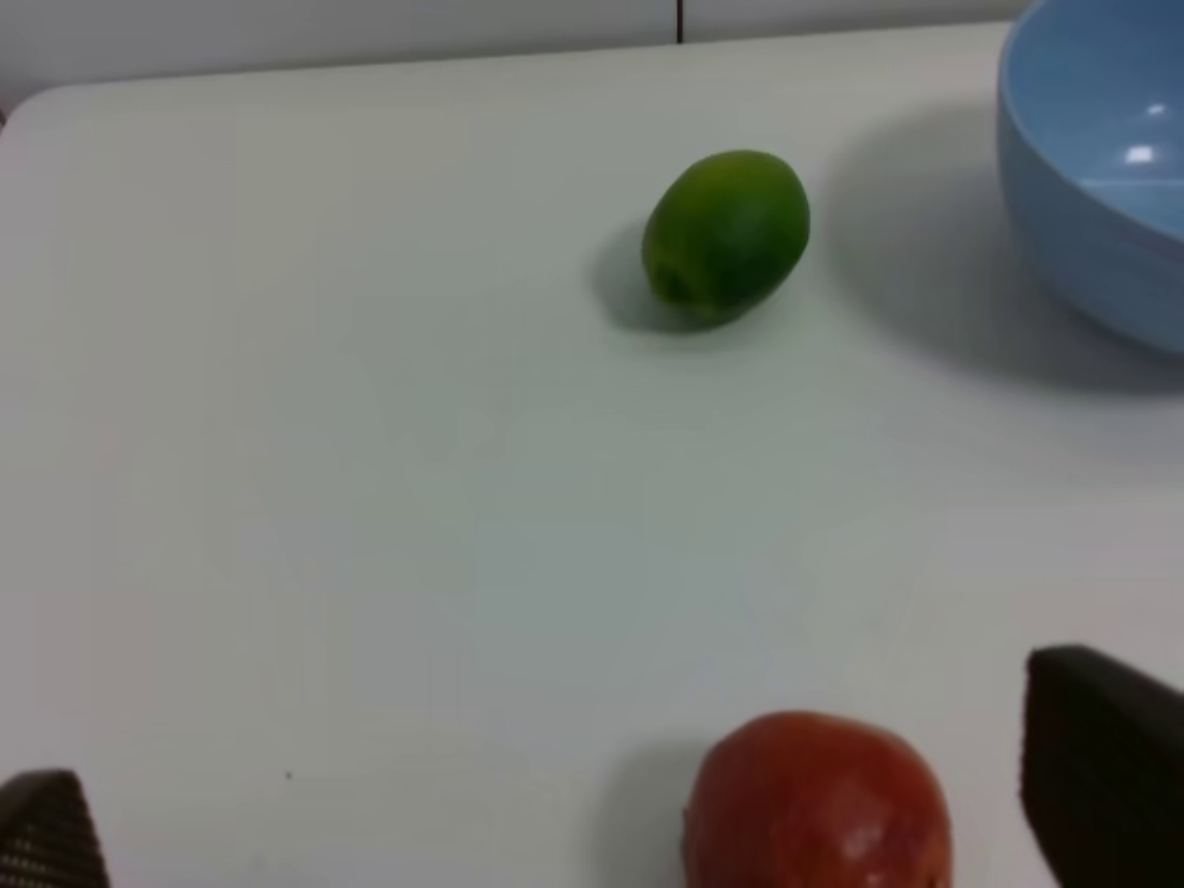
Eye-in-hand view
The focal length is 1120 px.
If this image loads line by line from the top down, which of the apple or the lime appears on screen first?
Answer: the lime
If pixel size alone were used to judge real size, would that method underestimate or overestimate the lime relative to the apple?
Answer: underestimate
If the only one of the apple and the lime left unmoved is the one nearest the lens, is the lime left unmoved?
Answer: no
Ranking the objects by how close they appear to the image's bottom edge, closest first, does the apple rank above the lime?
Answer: yes
